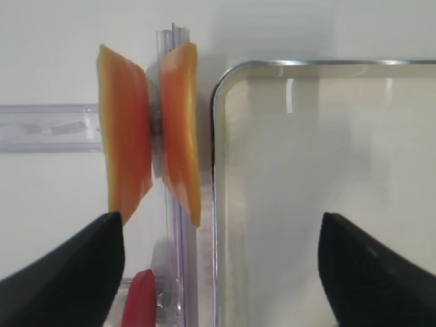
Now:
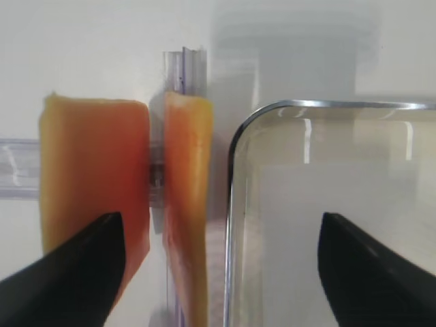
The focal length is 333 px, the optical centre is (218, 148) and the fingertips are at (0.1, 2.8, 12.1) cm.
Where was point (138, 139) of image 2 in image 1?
[142, 97]
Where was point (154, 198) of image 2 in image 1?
[154, 146]
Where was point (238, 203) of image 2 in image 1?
[219, 145]
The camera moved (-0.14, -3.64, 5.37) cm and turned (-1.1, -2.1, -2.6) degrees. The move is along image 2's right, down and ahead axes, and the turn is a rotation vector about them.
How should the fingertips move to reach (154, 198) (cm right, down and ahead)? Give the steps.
Match in image 1: (154, 146)
Lens distortion: small
Without the rotation = (154, 146) rotated by (1.1, 2.1, 2.6) degrees = (167, 137)
Disparity in y = 137 - 198 = -61 px
Pixels from centre = 137 - 148 = -11 px
Depth = (focal length * move down - pixels from centre * move ahead) / disparity = (333 * (-3.64) - (-11) * 5.37) / (-61) = (-1212.12 - (-59.07)) / (-61) = -1153.05 / (-61) = 18.9 cm
Right of the camera = (x - centre x) * depth / focal length = (154 - 218) * 18.9 / 333 = -3.6 cm
Down from the camera = (y - centre y) * depth / focal length = (198 - 148) * 18.9 / 333 = 2.8 cm
From the fingertips = (right, down, depth) - fingertips = (-3.6, 2.8, 18.9) - (0.1, 2.8, 12.1) = (-3.7, 0.0, 6.8) cm
Is that point where the fingertips would close? no
